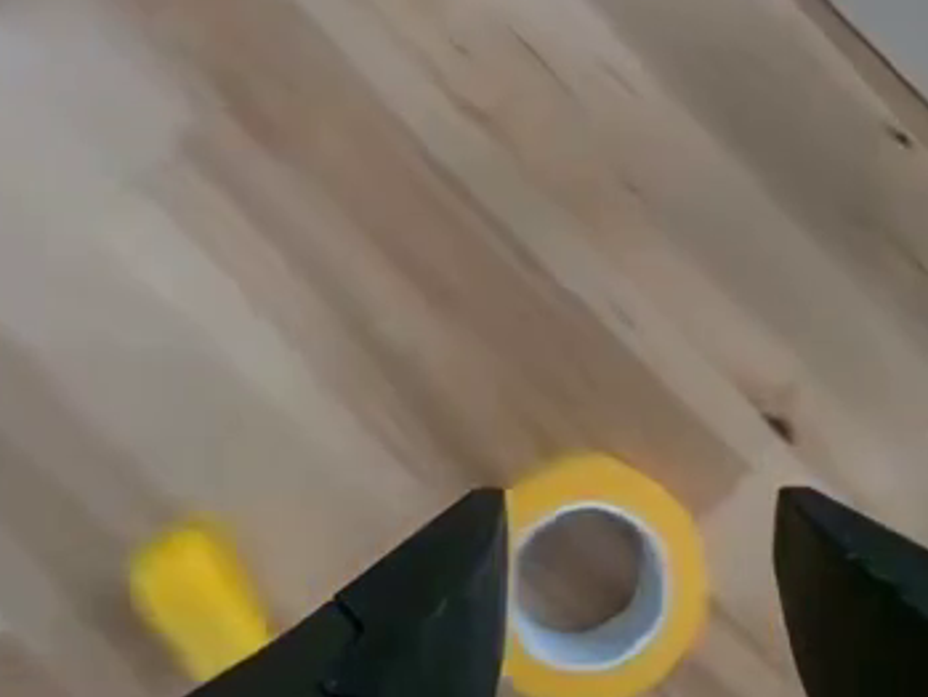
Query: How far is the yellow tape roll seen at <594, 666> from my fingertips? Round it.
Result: 5 in
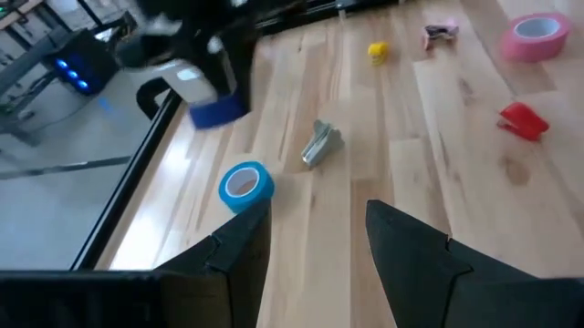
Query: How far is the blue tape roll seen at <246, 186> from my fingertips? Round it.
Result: 9 in
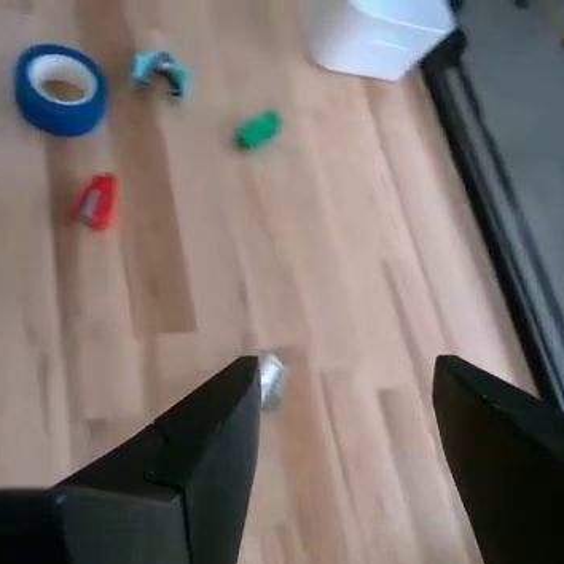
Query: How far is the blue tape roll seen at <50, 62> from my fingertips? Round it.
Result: 15 in
